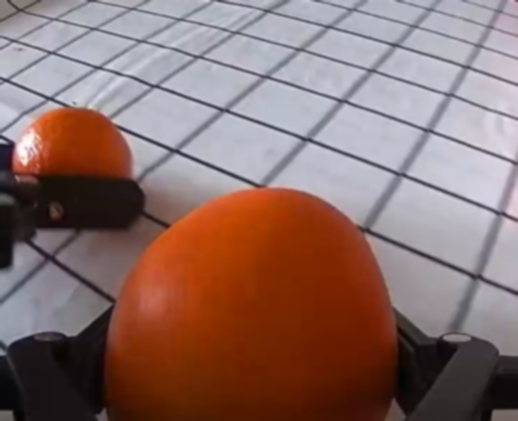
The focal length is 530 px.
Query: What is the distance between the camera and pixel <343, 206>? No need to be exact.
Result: 0.21 m
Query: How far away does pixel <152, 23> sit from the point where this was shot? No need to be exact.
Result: 0.35 m
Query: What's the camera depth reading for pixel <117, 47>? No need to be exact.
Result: 0.32 m
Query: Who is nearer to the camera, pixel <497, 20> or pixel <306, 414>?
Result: pixel <306, 414>
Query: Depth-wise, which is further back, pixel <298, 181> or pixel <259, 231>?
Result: pixel <298, 181>
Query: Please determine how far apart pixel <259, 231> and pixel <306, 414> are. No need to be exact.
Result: 0.04 m
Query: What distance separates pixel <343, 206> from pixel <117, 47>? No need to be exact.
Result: 0.19 m
